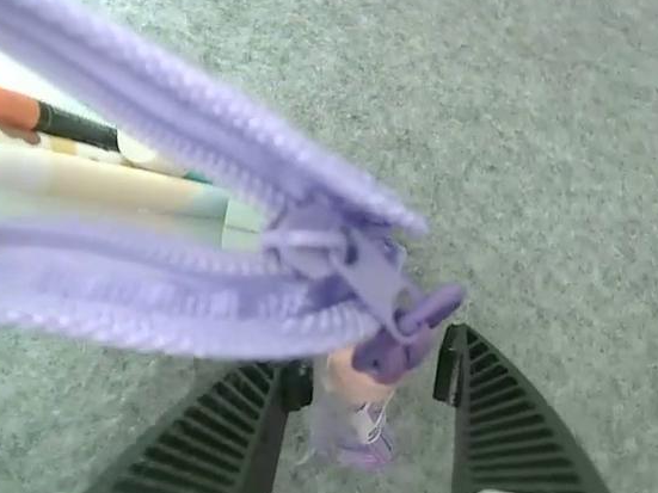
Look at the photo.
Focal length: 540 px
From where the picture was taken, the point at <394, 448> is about 234 mm away.
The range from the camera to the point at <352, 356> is 120 mm.
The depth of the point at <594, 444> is 239 mm.
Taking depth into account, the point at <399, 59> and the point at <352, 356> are 244 mm apart.
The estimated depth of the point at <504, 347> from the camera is 254 mm.
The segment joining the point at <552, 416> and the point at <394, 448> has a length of 148 mm.
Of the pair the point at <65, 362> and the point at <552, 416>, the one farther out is the point at <65, 362>.
